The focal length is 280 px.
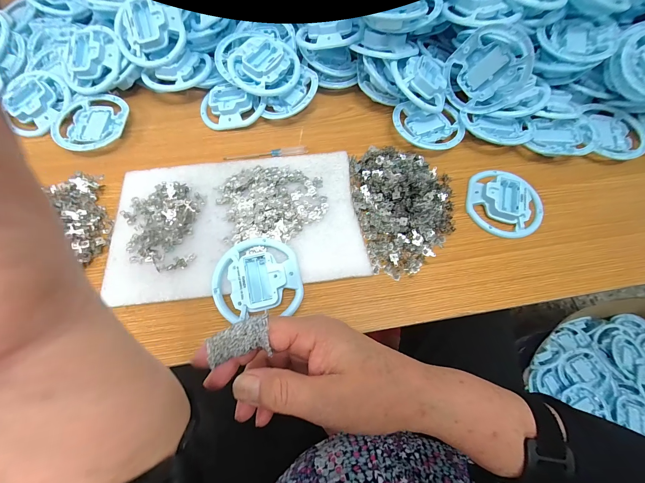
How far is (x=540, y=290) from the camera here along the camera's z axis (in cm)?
34.4

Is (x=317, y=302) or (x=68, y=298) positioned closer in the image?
(x=68, y=298)

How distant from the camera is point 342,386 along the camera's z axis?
0.169 meters

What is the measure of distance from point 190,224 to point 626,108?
2.129 feet

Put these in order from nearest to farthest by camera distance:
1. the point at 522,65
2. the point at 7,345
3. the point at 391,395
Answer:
1. the point at 7,345
2. the point at 391,395
3. the point at 522,65

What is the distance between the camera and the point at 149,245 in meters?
0.343

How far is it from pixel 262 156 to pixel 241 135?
56 mm

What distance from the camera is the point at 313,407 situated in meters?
0.162

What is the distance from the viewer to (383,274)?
34.6 cm

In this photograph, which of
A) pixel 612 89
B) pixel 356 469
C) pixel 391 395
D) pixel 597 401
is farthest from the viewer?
pixel 597 401

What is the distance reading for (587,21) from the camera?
1.391ft

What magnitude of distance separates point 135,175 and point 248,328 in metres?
0.325

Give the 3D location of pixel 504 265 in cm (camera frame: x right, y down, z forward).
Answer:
(23.0, 3.0, 35.8)

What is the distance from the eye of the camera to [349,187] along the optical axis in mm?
385

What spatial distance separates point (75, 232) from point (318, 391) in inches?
14.49

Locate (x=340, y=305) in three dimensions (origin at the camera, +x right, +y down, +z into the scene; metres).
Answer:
(0.021, 0.075, 0.329)

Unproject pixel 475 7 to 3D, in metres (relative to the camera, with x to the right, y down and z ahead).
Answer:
(0.201, -0.308, 0.372)

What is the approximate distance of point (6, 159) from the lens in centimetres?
6.8

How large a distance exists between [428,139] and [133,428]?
17.26 inches

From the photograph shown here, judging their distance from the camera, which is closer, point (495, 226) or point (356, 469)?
point (356, 469)

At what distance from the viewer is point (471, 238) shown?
1.211 ft

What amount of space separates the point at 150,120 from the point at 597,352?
1.082 m
